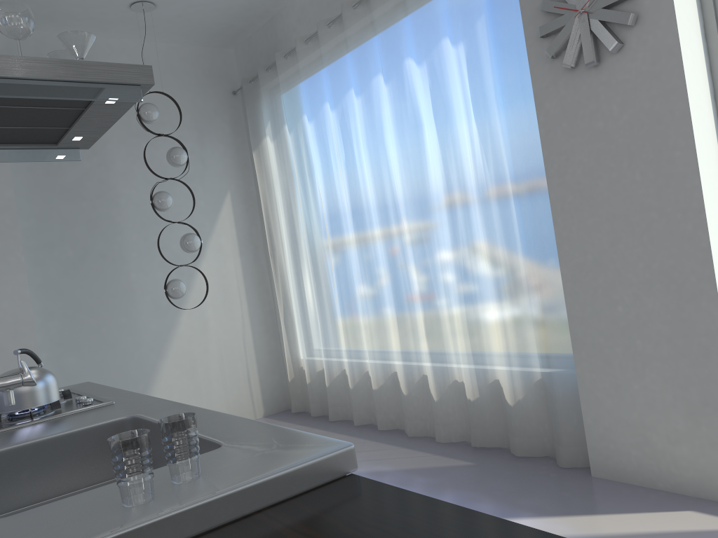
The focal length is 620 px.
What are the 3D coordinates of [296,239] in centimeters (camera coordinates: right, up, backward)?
(-54, 25, -539)

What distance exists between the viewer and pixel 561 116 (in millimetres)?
3098

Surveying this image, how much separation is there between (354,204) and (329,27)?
1.33 meters

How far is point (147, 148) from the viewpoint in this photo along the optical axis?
5387mm

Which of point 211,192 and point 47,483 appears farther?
point 211,192

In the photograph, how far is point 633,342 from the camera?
2947mm

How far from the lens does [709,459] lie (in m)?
2.73

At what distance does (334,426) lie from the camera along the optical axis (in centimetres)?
507

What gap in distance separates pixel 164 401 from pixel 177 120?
401 centimetres

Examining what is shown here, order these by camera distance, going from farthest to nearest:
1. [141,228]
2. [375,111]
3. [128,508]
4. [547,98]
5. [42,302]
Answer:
[141,228] > [42,302] > [375,111] > [547,98] > [128,508]

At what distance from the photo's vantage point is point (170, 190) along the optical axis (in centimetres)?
548

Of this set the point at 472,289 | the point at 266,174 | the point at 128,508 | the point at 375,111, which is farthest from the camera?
the point at 266,174

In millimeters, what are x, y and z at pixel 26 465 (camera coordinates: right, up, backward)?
(-956, -565, -1787)

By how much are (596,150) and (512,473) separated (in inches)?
70.2

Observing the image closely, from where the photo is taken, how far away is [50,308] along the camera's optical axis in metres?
4.82

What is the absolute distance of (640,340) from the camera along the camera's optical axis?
292 cm

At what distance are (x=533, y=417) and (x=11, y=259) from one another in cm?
335

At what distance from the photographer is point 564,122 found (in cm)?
309

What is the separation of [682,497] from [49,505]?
8.88 feet

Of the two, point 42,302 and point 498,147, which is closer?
point 498,147

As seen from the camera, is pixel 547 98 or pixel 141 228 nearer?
pixel 547 98

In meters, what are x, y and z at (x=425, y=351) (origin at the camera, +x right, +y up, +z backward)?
(0.45, -0.56, -4.22)

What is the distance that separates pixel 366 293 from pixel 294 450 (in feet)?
11.1
